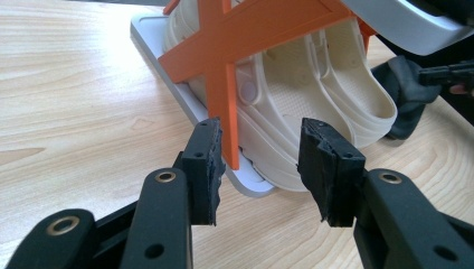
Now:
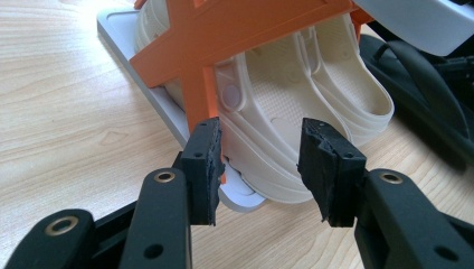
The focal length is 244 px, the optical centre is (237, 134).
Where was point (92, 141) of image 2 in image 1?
[124, 126]
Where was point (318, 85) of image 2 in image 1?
[326, 88]
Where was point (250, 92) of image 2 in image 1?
[265, 89]
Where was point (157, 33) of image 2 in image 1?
[184, 35]
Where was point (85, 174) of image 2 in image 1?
[117, 152]
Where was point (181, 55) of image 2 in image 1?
[207, 53]
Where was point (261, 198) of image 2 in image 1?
[269, 186]
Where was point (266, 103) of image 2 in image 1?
[278, 101]
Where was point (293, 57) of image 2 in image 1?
[304, 62]
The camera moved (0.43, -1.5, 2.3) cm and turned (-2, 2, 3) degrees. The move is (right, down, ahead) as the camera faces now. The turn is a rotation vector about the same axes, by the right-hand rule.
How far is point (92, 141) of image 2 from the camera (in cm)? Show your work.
Same point in image 1: (124, 126)
Lens distortion: small
With the camera's turn undone = (124, 126) rotated by (2, -2, -3) degrees = (113, 124)
Shift in x = 113 - 92 = 21 px
Pixels from centre = 113 - 237 = -124 px
Depth = (focal length * move right - pixels from centre * move ahead) / shift = (244 * 0.43 - (-124) * 2.3) / 21 = (104.92 - (-285.2)) / 21 = 390.12 / 21 = 18.6 cm
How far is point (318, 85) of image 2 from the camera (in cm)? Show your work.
Same point in image 1: (326, 88)
Lens distortion: small
With the camera's turn undone = (326, 88) rotated by (2, -2, -3) degrees = (314, 75)
Shift in y = 75 - 85 = -10 px
Pixels from centre = 75 - 134 = -59 px
Depth = (focal length * move down - pixels from centre * move ahead) / shift = (244 * (-1.5) - (-59) * 2.3) / (-10) = (-366 - (-135.7)) / (-10) = -230.3 / (-10) = 23.0 cm
